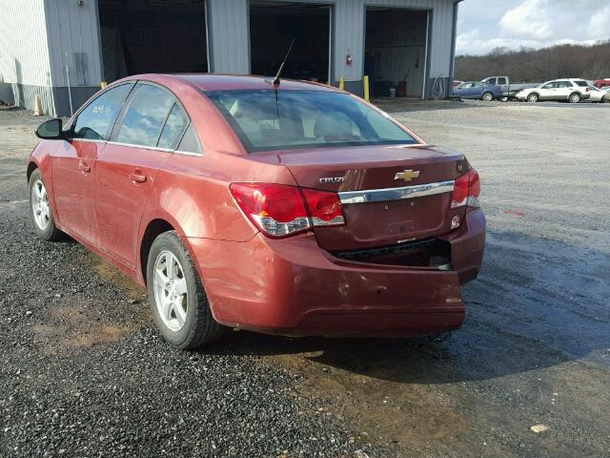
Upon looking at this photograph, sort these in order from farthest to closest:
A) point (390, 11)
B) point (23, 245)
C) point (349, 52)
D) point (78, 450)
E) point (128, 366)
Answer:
point (390, 11) > point (349, 52) > point (23, 245) > point (128, 366) > point (78, 450)

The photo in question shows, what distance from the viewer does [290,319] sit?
9.80 feet

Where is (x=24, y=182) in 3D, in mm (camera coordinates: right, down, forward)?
(-4436, -731, 9289)

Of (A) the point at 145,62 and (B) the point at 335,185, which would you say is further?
(A) the point at 145,62

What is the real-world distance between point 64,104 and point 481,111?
17598 mm

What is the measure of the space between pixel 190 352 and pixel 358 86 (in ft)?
83.6

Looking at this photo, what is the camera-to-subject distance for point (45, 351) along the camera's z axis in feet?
11.8

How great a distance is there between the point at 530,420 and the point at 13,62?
25739mm

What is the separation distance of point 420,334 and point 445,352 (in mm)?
487

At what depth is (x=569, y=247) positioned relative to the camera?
19.2 ft

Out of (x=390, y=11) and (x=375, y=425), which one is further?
(x=390, y=11)

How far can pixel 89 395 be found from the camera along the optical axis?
10.2 ft

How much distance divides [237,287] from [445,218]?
51.7 inches

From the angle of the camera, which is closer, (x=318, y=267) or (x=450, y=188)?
(x=318, y=267)

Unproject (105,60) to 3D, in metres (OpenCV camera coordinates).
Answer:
(-11.71, -9.87, 34.47)

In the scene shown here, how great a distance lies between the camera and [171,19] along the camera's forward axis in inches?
1479

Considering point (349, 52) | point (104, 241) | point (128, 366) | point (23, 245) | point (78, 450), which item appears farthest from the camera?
point (349, 52)

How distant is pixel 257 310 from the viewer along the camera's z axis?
304 cm

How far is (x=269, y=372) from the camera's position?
3398mm

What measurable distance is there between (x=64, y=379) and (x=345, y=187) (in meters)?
1.88

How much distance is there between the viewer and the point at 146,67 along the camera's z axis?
125 feet

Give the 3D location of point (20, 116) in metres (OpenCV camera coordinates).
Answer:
(-9.97, -3.92, 20.59)

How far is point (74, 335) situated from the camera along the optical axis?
151 inches
